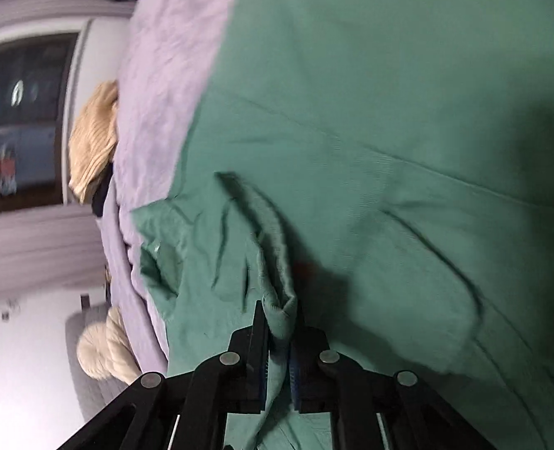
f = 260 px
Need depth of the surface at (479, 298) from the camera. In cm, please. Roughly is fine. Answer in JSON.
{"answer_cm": 6}

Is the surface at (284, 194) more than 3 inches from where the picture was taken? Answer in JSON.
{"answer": true}

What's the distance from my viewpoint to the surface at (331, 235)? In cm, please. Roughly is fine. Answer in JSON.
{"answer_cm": 11}

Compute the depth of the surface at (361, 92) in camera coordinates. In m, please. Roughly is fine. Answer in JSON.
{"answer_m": 0.09}

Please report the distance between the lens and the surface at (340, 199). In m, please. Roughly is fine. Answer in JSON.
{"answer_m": 0.11}

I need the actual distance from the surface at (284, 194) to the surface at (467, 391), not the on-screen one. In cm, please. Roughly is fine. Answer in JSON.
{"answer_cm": 13}

